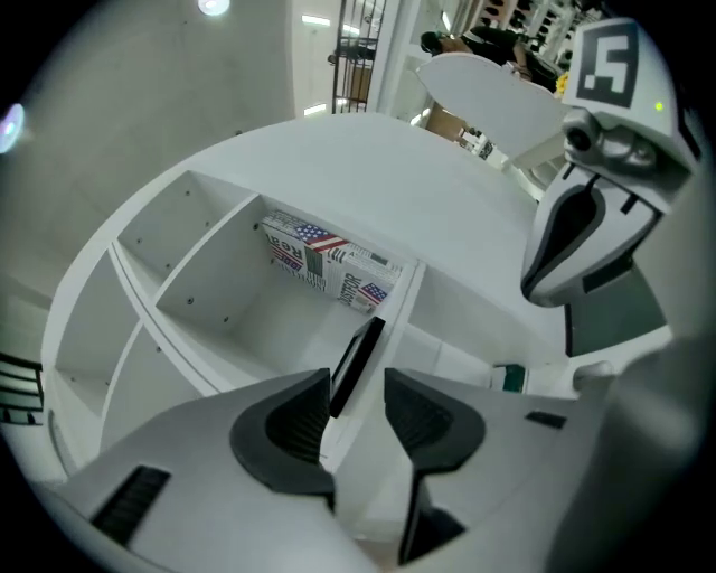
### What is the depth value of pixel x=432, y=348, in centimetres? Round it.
Pixel x=432, y=348 is at a depth of 48 centimetres.

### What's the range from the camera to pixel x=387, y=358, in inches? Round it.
Along the camera's viewing axis, pixel x=387, y=358 is 7 inches out.

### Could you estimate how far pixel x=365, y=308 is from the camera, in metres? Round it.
The distance between the lens and pixel x=365, y=308 is 0.39 metres.

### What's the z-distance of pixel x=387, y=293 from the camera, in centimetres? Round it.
In this image, the depth of pixel x=387, y=293 is roughly 28 centimetres.

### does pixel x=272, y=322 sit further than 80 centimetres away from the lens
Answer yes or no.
No.

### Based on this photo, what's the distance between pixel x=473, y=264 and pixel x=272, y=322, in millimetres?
A string stretched from pixel x=473, y=264 to pixel x=272, y=322 would measure 473 millimetres.

